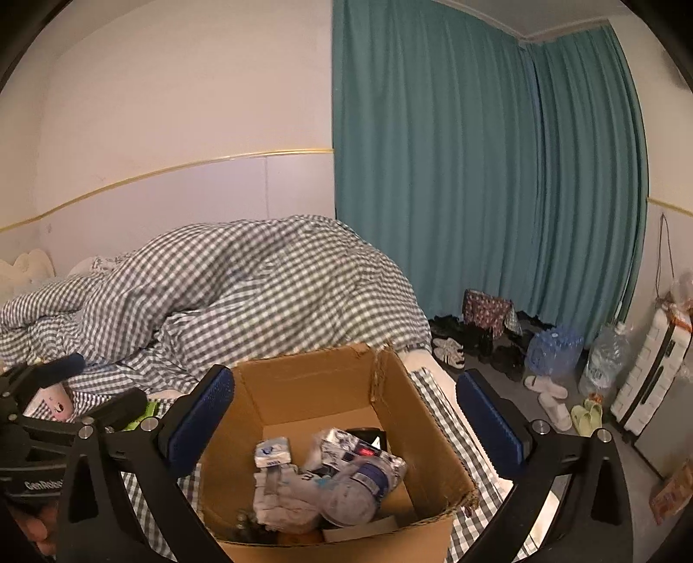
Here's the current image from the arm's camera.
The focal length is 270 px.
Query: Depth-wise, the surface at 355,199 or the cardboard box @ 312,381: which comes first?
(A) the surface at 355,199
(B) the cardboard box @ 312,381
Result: (B) the cardboard box @ 312,381
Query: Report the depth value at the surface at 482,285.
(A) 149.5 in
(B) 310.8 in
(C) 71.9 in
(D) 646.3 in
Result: (C) 71.9 in
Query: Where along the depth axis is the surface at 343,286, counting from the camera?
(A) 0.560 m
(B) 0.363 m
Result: (A) 0.560 m
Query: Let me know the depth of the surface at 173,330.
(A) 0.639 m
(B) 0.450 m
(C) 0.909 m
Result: (B) 0.450 m
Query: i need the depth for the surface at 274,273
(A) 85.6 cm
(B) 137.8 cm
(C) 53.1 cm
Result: (C) 53.1 cm
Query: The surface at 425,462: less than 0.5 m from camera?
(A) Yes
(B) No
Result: (A) Yes
